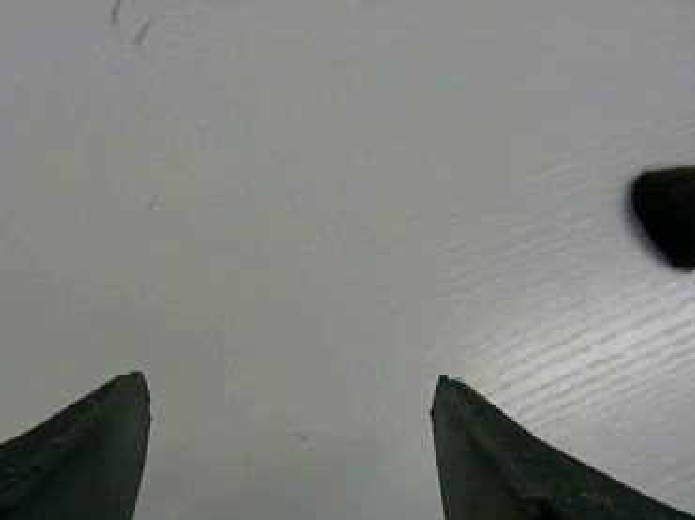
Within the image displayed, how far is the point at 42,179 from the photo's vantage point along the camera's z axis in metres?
0.297

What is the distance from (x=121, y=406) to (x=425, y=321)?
160 millimetres

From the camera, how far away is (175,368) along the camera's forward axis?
0.275 metres

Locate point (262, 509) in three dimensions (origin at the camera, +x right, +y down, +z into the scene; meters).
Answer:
(-0.031, 0.090, 0.260)

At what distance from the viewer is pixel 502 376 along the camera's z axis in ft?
0.875

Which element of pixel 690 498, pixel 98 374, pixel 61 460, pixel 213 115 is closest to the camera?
pixel 61 460

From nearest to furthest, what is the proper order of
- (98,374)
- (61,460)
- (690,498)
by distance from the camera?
(61,460), (690,498), (98,374)

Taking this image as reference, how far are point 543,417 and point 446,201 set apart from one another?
8.8cm

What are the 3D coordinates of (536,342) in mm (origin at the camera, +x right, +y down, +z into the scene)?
(69, 30, 269)

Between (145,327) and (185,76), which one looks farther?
(185,76)

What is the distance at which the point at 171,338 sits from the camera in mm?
277

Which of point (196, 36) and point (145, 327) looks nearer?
point (145, 327)

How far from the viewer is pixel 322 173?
0.952 feet

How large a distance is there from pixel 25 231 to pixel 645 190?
9.45 inches

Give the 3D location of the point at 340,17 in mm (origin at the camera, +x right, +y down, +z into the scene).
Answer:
(-3, -99, 306)

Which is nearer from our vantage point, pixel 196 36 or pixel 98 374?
pixel 98 374

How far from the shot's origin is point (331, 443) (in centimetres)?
26.4

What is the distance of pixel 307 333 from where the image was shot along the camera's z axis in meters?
0.275

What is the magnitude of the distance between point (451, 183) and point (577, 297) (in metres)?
0.064

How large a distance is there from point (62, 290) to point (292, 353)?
0.095 meters

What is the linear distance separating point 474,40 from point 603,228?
9.1cm

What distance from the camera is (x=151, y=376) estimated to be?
0.900ft

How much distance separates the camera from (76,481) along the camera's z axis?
10.5 centimetres
